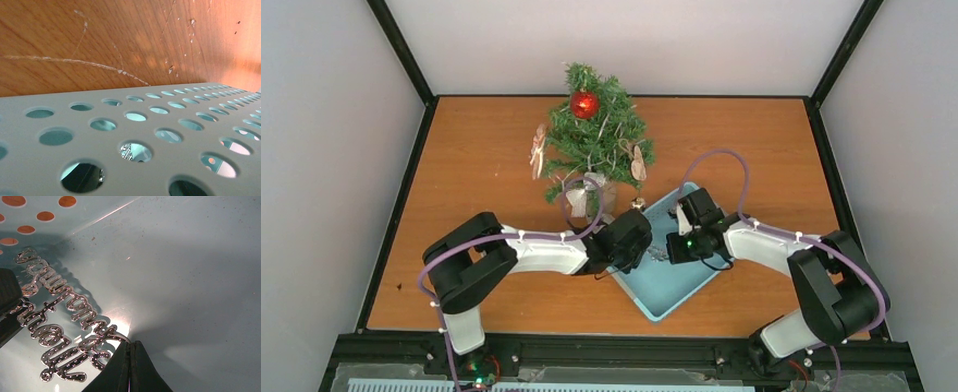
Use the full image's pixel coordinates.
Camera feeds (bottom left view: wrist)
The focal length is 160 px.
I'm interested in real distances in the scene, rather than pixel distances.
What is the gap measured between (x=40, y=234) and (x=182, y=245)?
9.0 centimetres

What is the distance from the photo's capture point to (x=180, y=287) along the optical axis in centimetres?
8.3

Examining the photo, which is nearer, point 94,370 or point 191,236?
point 191,236

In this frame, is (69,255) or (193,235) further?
(69,255)

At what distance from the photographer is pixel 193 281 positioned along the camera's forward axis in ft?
0.264

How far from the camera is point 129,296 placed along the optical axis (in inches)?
3.65

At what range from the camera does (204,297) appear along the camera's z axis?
0.079 metres

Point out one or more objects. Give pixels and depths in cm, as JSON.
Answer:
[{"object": "perforated pale-blue tray", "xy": [183, 277], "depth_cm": 8.2}, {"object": "glittery script ornament", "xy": [61, 318], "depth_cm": 11.4}]

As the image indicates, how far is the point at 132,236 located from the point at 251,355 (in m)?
0.086

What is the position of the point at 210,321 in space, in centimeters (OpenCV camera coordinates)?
(4.1, 1.4, 8.0)

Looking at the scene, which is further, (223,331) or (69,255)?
(69,255)

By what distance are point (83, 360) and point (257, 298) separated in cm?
10.1

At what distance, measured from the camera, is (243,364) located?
79mm

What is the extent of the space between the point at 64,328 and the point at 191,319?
0.281 ft

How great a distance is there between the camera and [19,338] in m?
0.132

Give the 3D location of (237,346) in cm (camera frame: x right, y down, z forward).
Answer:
(5.4, 2.7, 7.9)

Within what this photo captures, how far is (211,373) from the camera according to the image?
3.25 inches

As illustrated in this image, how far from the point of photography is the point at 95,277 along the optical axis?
99 mm
